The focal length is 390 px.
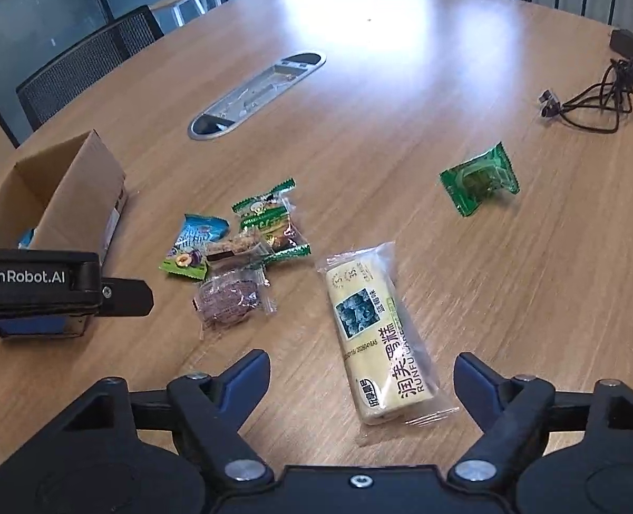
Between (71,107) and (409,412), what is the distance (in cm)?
92.8

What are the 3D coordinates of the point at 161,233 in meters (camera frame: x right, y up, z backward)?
(-0.159, 0.024, -0.383)

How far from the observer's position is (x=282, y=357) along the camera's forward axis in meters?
0.27

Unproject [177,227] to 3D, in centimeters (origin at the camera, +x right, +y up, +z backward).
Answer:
(-14.1, 3.0, -38.3)

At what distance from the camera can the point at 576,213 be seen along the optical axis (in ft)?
0.96

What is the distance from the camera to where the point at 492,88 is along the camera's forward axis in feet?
1.41

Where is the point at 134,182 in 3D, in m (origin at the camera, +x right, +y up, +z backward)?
(-0.231, 0.094, -0.456)

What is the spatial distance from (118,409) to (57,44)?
2.33 metres

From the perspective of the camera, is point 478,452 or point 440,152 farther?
point 440,152

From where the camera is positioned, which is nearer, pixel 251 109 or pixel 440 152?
pixel 440 152

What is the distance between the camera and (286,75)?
1.777ft

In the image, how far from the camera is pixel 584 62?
445 mm

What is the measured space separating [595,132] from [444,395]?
351 mm

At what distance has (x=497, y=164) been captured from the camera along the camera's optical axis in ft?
1.00

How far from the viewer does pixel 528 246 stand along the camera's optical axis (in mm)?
283

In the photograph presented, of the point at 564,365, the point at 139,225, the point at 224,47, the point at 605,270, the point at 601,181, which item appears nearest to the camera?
the point at 564,365

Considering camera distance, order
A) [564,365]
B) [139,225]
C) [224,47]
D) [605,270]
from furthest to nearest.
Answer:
[224,47]
[139,225]
[605,270]
[564,365]

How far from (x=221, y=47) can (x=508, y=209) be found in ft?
2.13

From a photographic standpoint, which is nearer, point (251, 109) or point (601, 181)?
point (601, 181)

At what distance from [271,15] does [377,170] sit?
63.3 cm

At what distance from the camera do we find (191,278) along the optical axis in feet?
1.10

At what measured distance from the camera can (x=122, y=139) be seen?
543mm

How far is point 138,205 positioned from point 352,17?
1.768 feet
